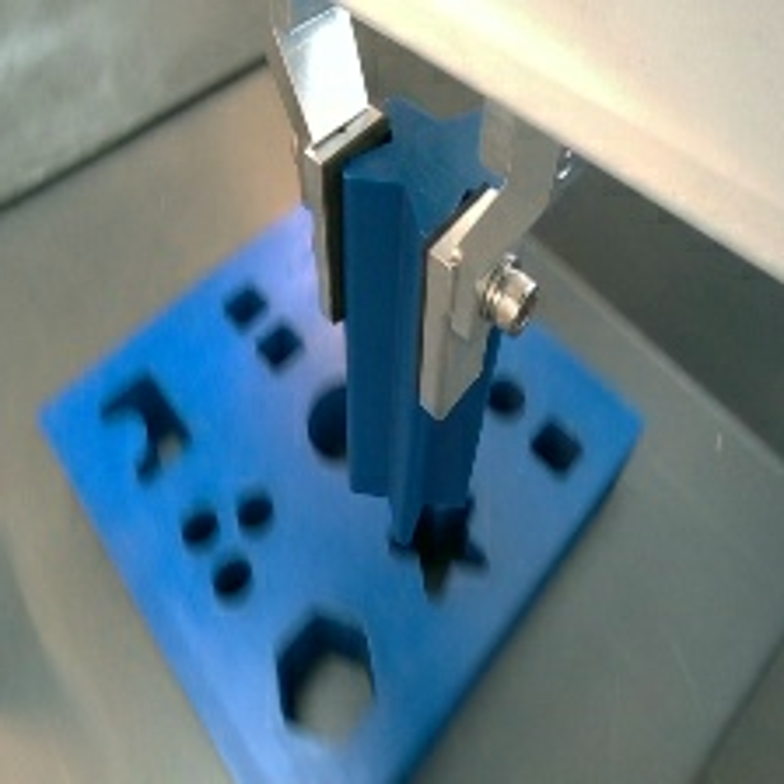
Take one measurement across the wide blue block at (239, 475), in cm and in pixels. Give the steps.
True size ≈ 23.8 cm
Edge pixels: (93, 367), (487, 658)
Apparent size = sqrt((487 - 93)^2 + (658 - 367)^2) = 490 px
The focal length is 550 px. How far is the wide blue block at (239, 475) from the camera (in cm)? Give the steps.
Depth = focal length * true size / apparent size = 550 * 23.8 / 490 = 26.7 cm
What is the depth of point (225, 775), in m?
0.261
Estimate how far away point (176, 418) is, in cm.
29.5
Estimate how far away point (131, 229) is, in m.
0.431
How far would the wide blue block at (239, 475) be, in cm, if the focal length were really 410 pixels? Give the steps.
Depth = focal length * true size / apparent size = 410 * 23.8 / 490 = 19.9 cm
